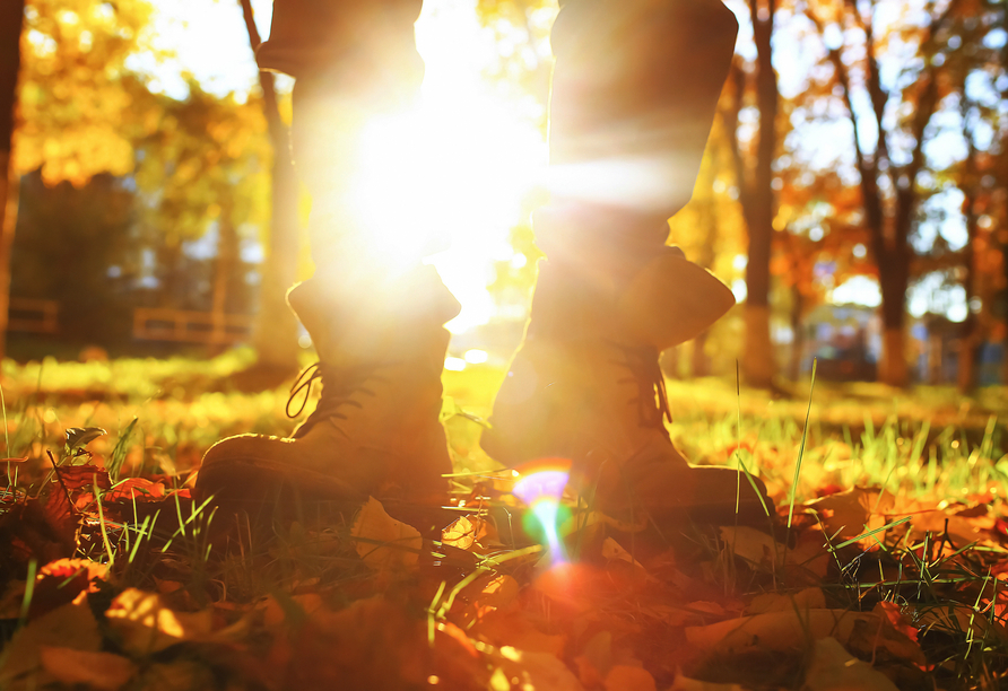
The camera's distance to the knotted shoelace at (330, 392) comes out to 680 mm.
